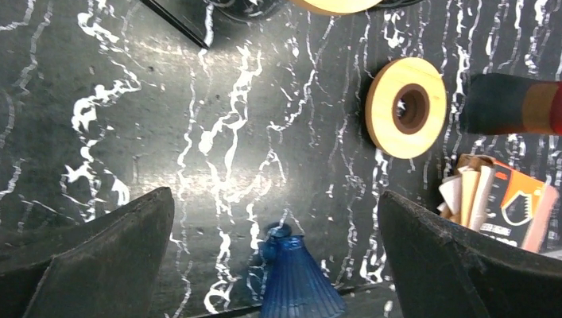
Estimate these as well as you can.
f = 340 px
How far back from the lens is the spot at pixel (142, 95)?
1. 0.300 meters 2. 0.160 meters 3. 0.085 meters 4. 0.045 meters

1. 0.300 meters

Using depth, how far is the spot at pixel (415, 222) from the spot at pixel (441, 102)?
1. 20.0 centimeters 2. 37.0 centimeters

2. 37.0 centimeters

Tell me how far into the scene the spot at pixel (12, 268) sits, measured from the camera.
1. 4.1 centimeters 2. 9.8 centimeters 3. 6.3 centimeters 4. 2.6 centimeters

3. 6.3 centimeters

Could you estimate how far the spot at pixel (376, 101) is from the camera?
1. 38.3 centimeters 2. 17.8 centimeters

1. 38.3 centimeters

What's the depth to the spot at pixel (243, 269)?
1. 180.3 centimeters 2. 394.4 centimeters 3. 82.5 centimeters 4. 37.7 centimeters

4. 37.7 centimeters

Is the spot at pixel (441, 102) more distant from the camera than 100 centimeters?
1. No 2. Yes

1. No

